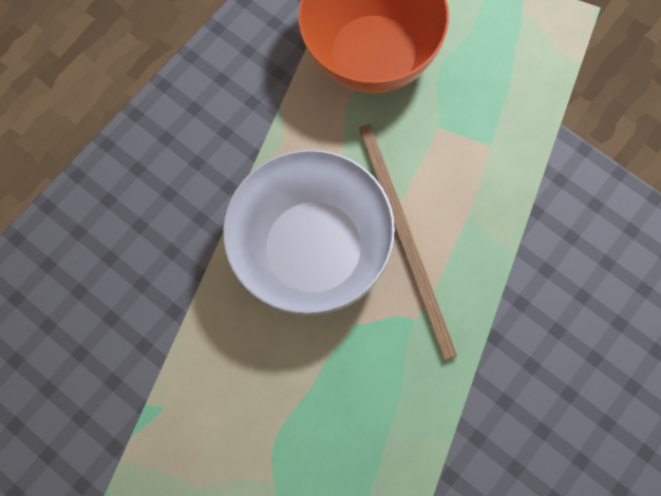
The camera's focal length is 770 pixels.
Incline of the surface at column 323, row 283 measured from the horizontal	0 deg
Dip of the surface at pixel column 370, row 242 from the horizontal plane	41 deg
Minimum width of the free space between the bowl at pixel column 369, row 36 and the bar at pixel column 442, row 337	2.6 cm
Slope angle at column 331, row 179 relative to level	54 deg
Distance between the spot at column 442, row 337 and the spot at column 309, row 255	12.8 cm
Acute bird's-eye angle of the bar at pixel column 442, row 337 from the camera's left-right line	72 deg
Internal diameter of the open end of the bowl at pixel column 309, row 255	12.9 cm
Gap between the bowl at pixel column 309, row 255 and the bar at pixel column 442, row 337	1.8 cm
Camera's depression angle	74 deg
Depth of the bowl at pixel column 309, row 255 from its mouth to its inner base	4.9 cm
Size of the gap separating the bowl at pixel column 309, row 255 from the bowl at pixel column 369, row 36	6.1 cm
